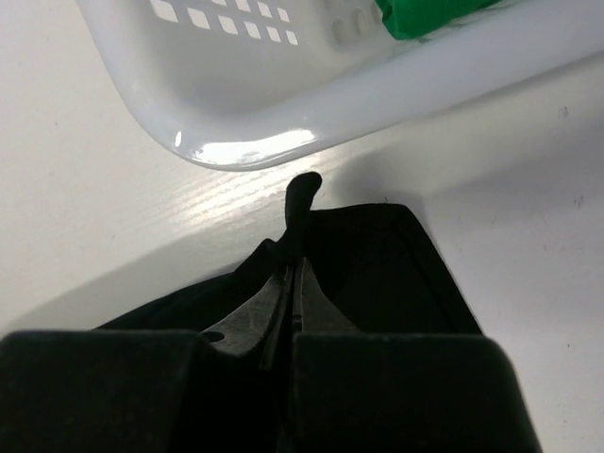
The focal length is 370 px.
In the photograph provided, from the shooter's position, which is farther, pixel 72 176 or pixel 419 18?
pixel 72 176

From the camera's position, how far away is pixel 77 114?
23.6cm

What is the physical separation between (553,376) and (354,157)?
0.491ft

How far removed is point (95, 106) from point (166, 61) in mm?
158

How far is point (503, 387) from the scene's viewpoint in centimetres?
3.1

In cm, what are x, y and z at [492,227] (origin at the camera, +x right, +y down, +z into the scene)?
(8.8, 0.2, 17.8)

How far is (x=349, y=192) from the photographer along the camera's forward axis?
194 millimetres

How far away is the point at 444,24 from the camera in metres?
0.14

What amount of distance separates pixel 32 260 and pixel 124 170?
4.80 inches

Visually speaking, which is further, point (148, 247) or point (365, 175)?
point (148, 247)

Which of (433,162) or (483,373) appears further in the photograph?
(433,162)

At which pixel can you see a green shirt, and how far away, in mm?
[425,14], 132 mm

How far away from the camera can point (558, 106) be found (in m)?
0.16

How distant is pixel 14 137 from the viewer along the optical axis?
258mm

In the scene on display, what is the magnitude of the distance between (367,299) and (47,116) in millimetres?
239

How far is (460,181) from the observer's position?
17.7 cm

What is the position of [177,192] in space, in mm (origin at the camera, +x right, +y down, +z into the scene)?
(-81, -20, 227)

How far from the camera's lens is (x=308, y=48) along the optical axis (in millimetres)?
181
